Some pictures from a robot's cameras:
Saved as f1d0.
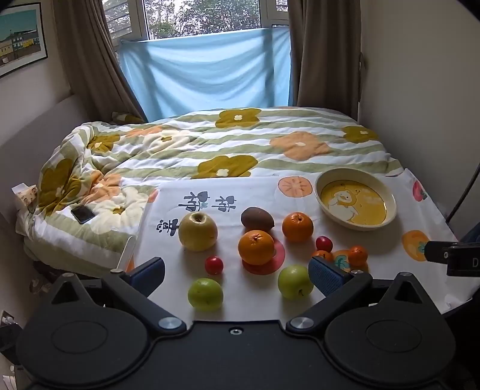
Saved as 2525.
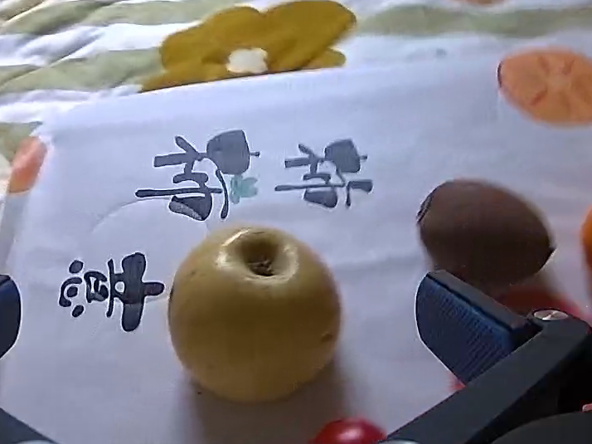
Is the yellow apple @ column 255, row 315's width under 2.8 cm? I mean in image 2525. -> no
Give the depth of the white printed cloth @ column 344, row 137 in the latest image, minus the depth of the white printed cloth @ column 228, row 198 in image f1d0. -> -15.0 cm
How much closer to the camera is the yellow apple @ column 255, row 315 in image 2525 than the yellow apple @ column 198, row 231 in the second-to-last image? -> 15.7 cm
